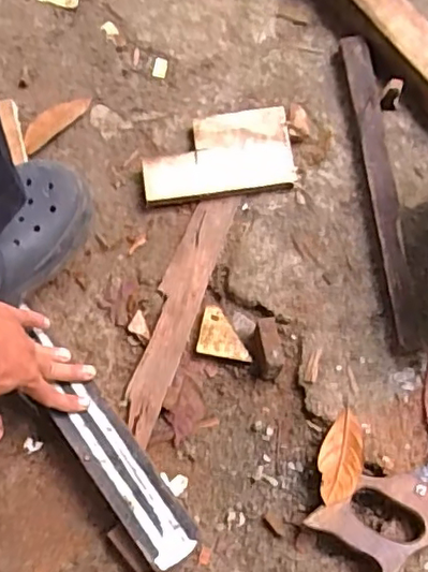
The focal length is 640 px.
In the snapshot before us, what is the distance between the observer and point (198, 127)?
0.790 meters

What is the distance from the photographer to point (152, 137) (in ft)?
2.650

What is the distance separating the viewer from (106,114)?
2.696ft

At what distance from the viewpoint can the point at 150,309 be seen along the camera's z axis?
2.411 ft

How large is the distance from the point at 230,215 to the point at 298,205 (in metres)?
0.081

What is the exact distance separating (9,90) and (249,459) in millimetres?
550

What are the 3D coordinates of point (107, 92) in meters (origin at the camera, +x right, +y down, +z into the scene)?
(-0.135, -0.239, 0.837)

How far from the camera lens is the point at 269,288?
0.722 meters

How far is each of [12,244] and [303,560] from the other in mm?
426

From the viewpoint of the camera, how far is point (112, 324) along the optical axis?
72.8 cm

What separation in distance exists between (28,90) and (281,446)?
0.541 m

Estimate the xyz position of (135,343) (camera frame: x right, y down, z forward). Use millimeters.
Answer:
(-90, 69, 723)

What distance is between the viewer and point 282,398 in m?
0.695

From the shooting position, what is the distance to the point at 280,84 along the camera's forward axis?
83.7 centimetres

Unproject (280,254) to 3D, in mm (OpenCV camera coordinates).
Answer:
(76, -32, 739)

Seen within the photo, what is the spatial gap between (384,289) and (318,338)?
0.098 m

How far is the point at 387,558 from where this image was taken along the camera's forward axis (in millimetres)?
582
